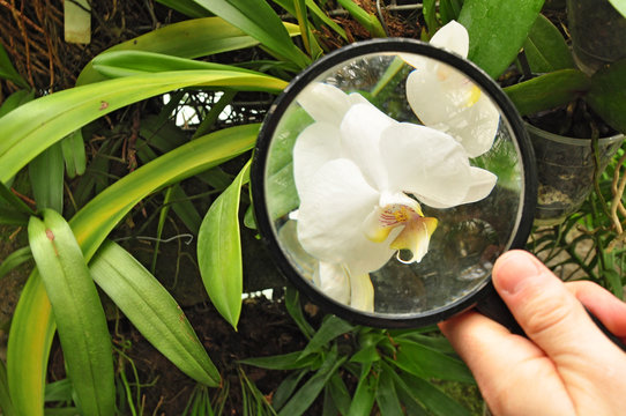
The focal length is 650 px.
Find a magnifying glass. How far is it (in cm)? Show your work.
Position in the image: (394, 185)
Edge pixels: (336, 51), (449, 314)
Size in the image = √((449 − 336)² + (314 − 51)²) = 286 px
Actual size ≈ 10.7 cm
Distance = focal length × actual size ÷ size in the image = 650 × 10.7 ÷ 286 = 24.3 cm
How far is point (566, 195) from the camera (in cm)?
31.8
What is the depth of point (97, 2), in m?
0.352
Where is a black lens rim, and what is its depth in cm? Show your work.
Position in the image: (274, 124)
Edge pixels: (306, 295), (468, 61)
Size in the image = √((468 − 306)² + (295 − 61)²) = 285 px
Actual size ≈ 10.2 cm
Distance = focal length × actual size ÷ size in the image = 650 × 10.2 ÷ 285 = 23.3 cm
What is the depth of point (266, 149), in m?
0.231
